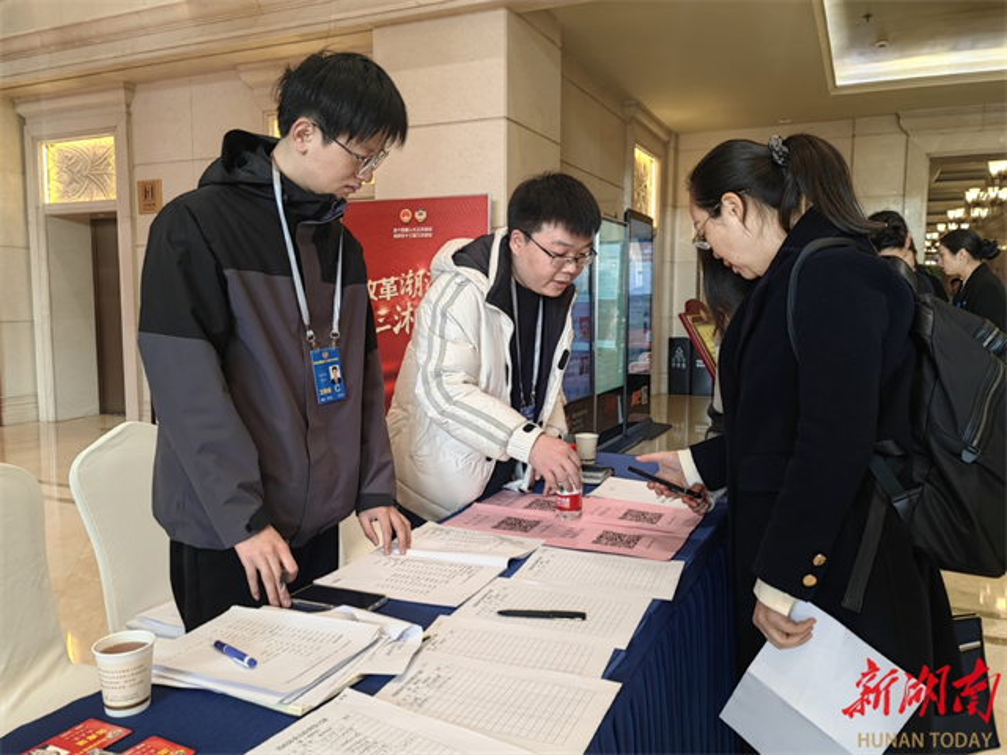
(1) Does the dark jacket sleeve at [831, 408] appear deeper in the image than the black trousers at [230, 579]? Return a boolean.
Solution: false
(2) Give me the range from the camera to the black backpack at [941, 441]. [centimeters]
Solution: about 149.2 cm
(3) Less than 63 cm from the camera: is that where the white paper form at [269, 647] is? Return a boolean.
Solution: false
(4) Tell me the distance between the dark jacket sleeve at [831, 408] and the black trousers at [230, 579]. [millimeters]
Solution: about 1006 mm
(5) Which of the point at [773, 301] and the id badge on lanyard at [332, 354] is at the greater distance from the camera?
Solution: the id badge on lanyard at [332, 354]
